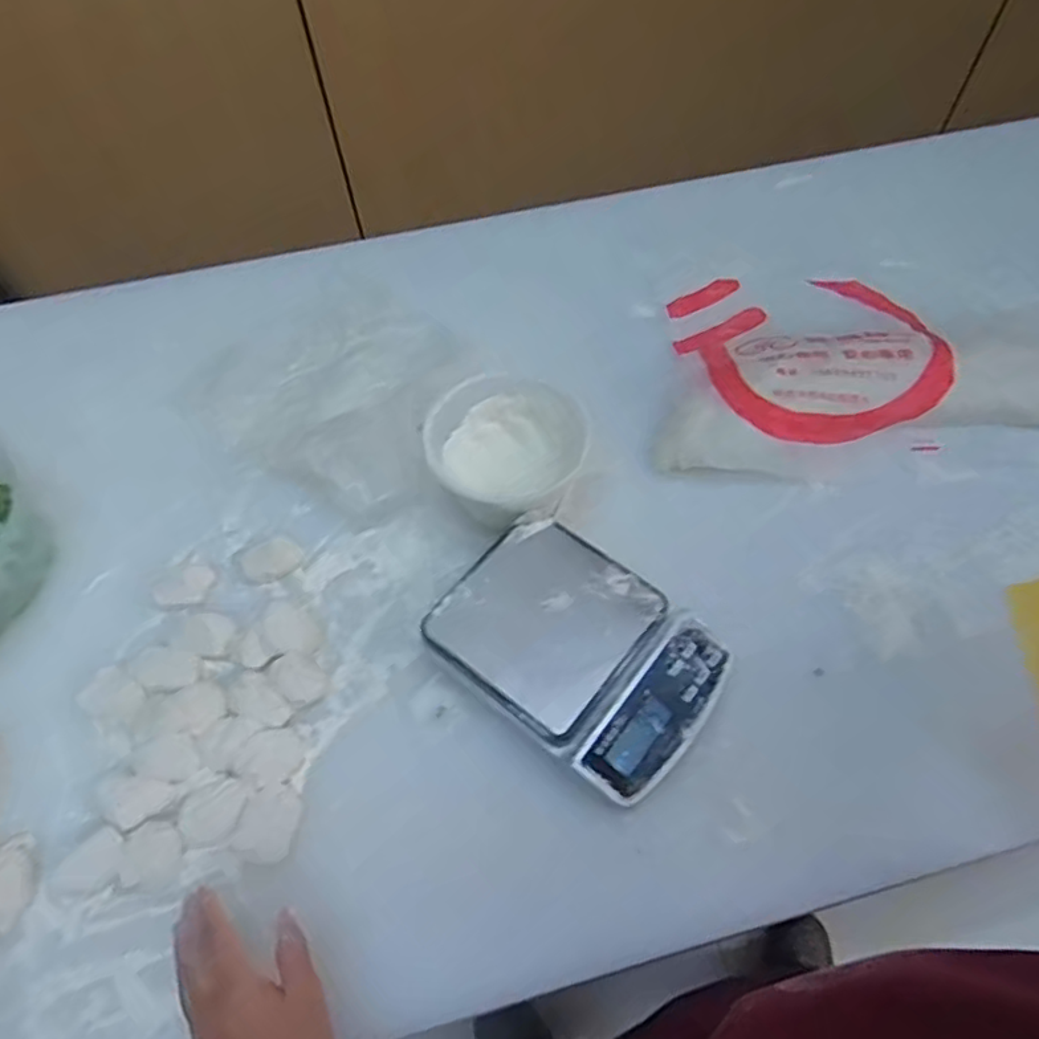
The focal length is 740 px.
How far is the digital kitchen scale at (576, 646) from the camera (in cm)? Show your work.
Edges: (468, 570), (691, 745)
True size ≈ 23.0 cm
Apparent size = sqrt((691 - 468)^2 + (745 - 570)^2) = 283 px
Distance = focal length * true size / apparent size = 740 * 23.0 / 283 = 60.1 cm
